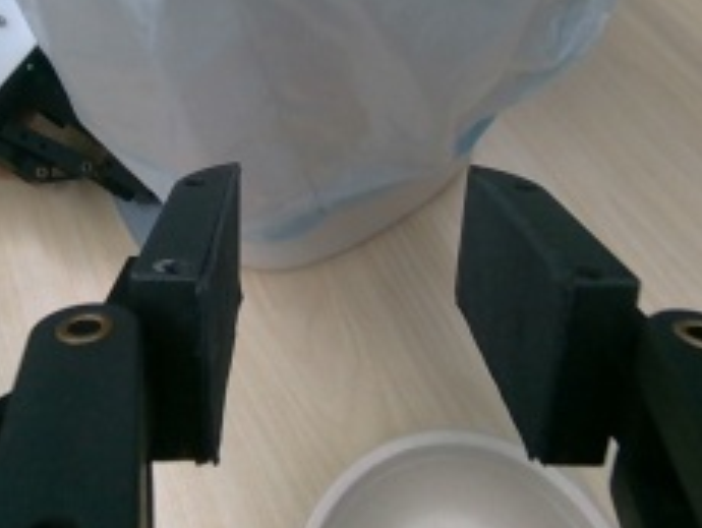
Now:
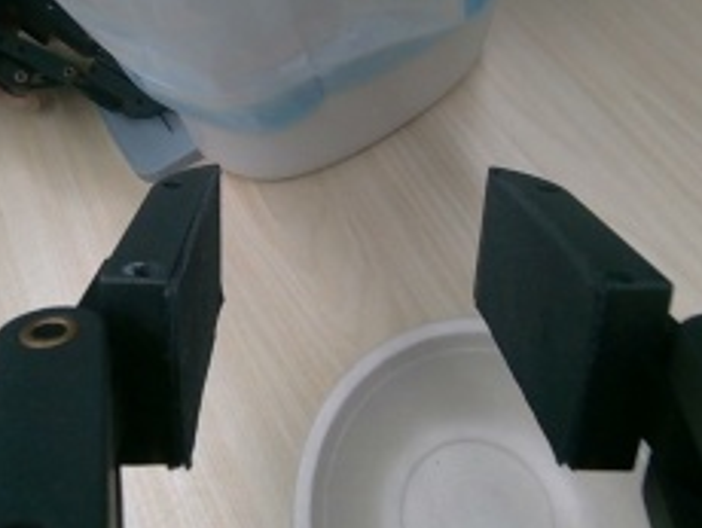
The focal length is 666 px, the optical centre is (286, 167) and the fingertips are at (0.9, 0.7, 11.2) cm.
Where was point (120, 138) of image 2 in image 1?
[131, 223]
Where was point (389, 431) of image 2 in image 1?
[377, 527]
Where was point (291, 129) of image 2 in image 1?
[293, 238]
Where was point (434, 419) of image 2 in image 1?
[418, 517]
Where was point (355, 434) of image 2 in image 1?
[348, 525]
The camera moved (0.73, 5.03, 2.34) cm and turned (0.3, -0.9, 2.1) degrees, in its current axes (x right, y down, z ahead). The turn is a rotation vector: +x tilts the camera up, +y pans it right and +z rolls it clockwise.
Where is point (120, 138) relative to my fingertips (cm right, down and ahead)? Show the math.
Same point in image 1: (131, 223)
Lens distortion: small
Corrected for the turn = (131, 223) rotated by (-0.3, 0.9, -2.1) degrees = (144, 232)
Parallax in y = 232 - 138 = 94 px
Pixels from centre = 232 - 167 = 65 px
Depth = (focal length * move down - pixels from centre * move ahead) / parallax = (666 * 5.03 - 65 * 2.34) / 94 = (3349.98 - 152.1) / 94 = 3197.88 / 94 = 34.0 cm
Right of the camera = (x - centre x) * depth / focal length = (120 - 286) * 34.0 / 666 = -8.5 cm
Down from the camera = (y - centre y) * depth / focal length = (138 - 167) * 34.0 / 666 = -1.5 cm
Offset = (right, down, depth) - fingertips = (-8.5, -1.5, 34.0) - (0.9, 0.7, 11.2) = (-9.4, -2.2, 22.8) cm
Between the fingers? no
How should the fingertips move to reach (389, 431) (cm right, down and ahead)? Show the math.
Same point in image 1: (377, 527)
Lens distortion: small
Corrected for the turn = (377, 527) rotated by (-0.3, 0.9, -2.1) degrees = (401, 529)
Parallax in y = 529 - 431 = 98 px
Pixels from centre = 529 - 167 = 362 px
Depth = (focal length * move down - pixels from centre * move ahead) / parallax = (666 * 5.03 - 362 * 2.34) / 98 = (3349.98 - 847.08) / 98 = 2502.9 / 98 = 25.5 cm
Right of the camera = (x - centre x) * depth / focal length = (389 - 286) * 25.5 / 666 = 3.9 cm
Down from the camera = (y - centre y) * depth / focal length = (431 - 167) * 25.5 / 666 = 10.1 cm
Offset = (right, down, depth) - fingertips = (3.9, 10.1, 25.5) - (0.9, 0.7, 11.2) = (3.0, 9.4, 14.3) cm
Between the fingers? no
